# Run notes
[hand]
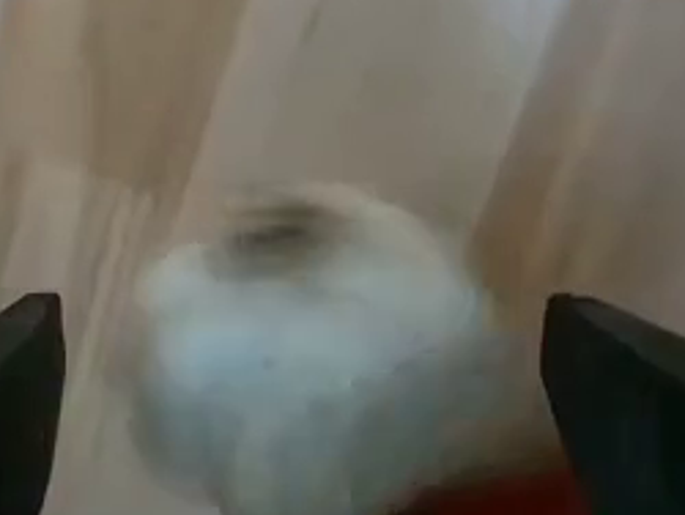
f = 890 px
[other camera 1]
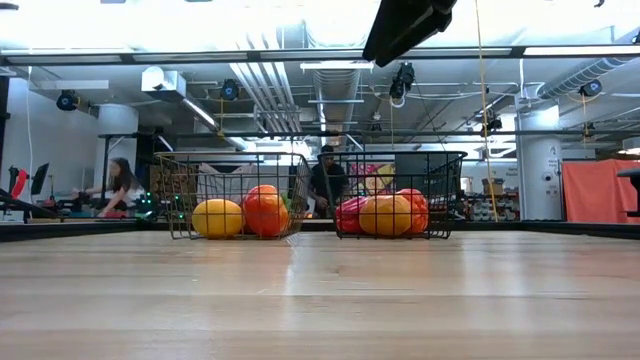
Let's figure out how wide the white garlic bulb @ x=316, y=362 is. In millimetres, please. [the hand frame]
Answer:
Roughly 60 millimetres.
